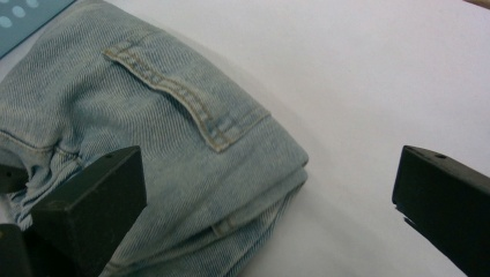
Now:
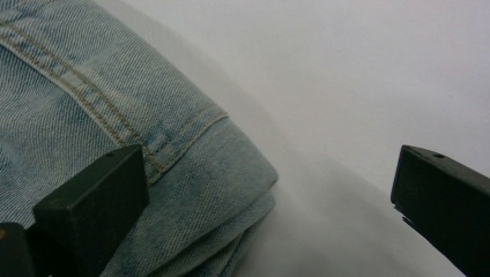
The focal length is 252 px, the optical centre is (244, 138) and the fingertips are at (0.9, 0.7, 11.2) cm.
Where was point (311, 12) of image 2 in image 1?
[327, 41]
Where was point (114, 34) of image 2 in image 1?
[191, 55]
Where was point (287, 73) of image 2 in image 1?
[310, 86]
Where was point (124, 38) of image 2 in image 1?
[198, 58]
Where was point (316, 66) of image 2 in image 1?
[332, 81]
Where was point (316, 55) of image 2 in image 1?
[332, 74]
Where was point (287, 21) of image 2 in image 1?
[308, 48]
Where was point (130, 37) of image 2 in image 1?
[201, 57]
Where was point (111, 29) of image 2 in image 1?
[189, 52]
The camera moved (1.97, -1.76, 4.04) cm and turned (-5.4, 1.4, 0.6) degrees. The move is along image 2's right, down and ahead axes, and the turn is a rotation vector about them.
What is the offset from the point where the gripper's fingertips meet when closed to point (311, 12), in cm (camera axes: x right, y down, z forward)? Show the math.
Match in image 1: (327, 41)
Lens distortion: small, but there's too little parallax to triangulate reliably
Estimated depth ≈ 15.1 cm
Right of the camera = (x - centre x) · depth / focal length = (311 - 244) · 15.1 / 252 = 4.0 cm
Down from the camera = (y - centre y) · depth / focal length = (12 - 138) · 15.1 / 252 = -7.5 cm
From the fingertips = (right, down, depth) - fingertips = (4.0, -7.5, 15.1) - (0.9, 0.7, 11.2) = (3.1, -8.2, 3.9) cm
Between the fingers? no
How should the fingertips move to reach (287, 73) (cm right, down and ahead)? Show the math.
Match in image 1: (310, 86)
Lens distortion: small
Corrected for the turn = (310, 86) rotated by (5.4, -1.4, -0.6) degrees = (304, 60)
Parallax in x = 304 - 287 = 17 px
Pixels from centre = 304 - 244 = 60 px
Depth = (focal length · move right - pixels from centre · move ahead) / parallax = (252 · 1.97 - 60 · 4.04) / 17 = (496.44 - 242.4) / 17 = 254.04 / 17 = 14.9 cm
Right of the camera = (x - centre x) · depth / focal length = (287 - 244) · 14.9 / 252 = 2.5 cm
Down from the camera = (y - centre y) · depth / focal length = (73 - 138) · 14.9 / 252 = -3.8 cm
From the fingertips = (right, down, depth) - fingertips = (2.5, -3.8, 14.9) - (0.9, 0.7, 11.2) = (1.6, -4.5, 3.7) cm
Between the fingers? no
